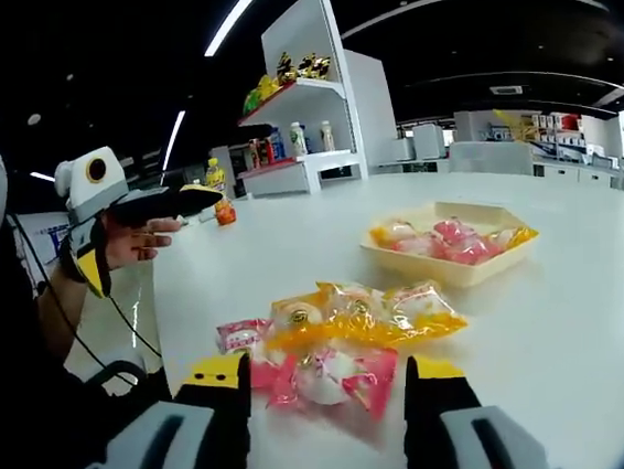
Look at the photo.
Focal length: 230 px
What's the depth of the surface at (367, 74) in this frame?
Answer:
274.7 centimetres.
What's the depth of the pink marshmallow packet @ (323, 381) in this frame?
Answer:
9.8 centimetres.
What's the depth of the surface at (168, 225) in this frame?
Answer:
26.6 centimetres.
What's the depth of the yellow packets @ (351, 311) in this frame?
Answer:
14.9 centimetres.
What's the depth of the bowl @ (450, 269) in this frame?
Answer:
15.5 centimetres.
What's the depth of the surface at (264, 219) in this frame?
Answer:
66.9 centimetres.
